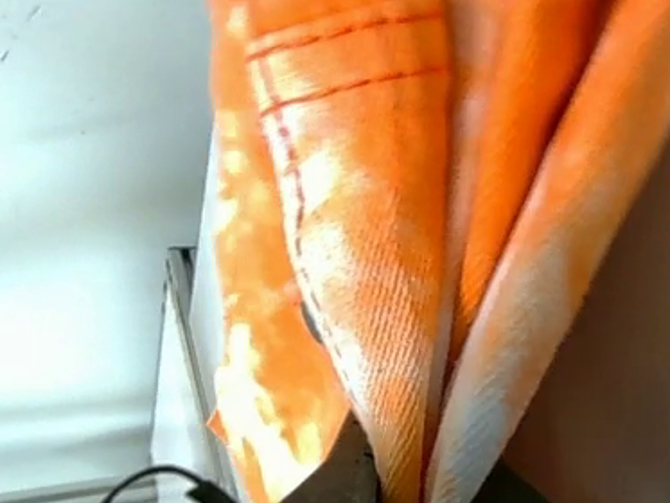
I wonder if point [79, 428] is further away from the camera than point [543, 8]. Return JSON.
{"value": true}

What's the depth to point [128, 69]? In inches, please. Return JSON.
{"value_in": 22.1}

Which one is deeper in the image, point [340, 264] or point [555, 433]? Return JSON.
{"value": "point [555, 433]"}

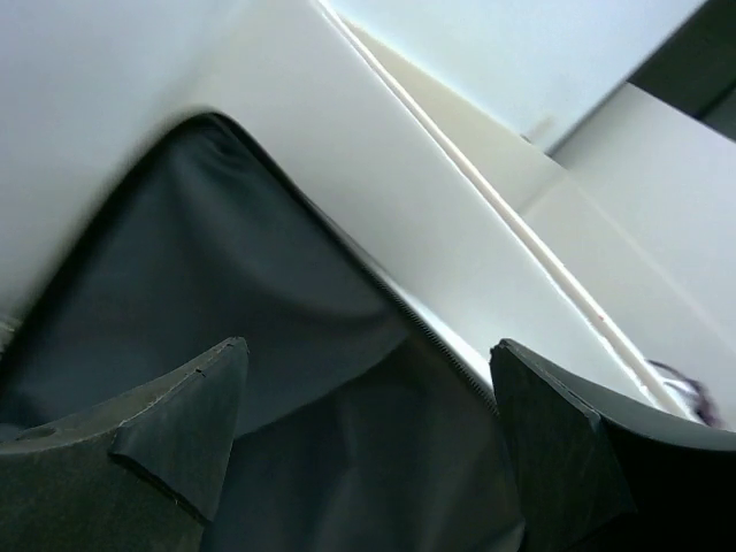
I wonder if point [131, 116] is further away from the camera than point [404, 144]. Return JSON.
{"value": true}

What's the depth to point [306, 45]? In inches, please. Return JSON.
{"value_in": 16.9}

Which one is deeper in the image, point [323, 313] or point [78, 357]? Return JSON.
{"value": "point [78, 357]"}

